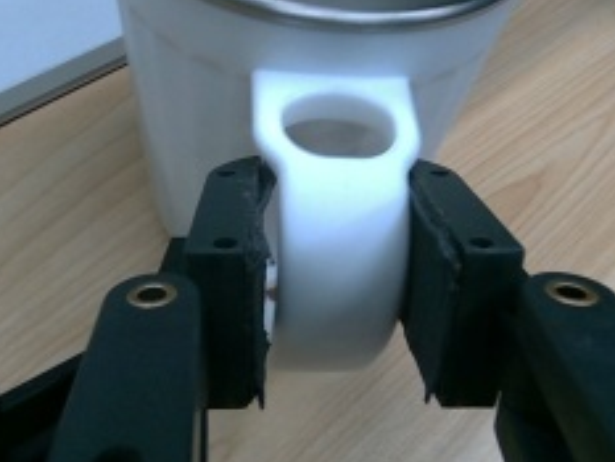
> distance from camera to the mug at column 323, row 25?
It's about 3.6 in away.
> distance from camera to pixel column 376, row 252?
It's about 3.6 in away.
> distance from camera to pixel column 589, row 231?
It's about 8.0 in away.
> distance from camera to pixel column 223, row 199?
It's about 3.4 in away.
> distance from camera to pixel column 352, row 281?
It's about 3.6 in away.
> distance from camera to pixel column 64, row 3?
It's about 8.3 in away.
